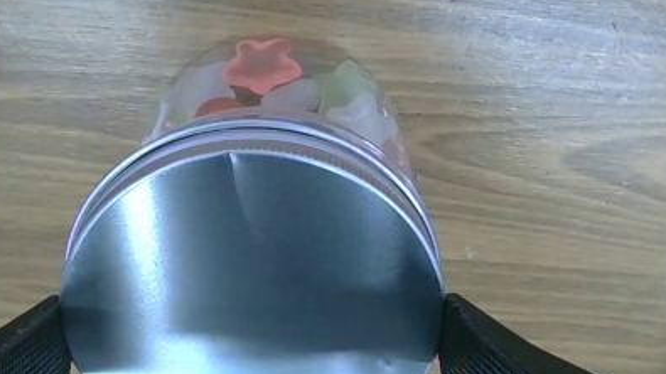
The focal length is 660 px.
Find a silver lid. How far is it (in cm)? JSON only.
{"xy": [252, 278], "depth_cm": 13.1}
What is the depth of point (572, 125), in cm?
20.3
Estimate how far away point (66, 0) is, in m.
0.185
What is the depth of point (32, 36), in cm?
19.1
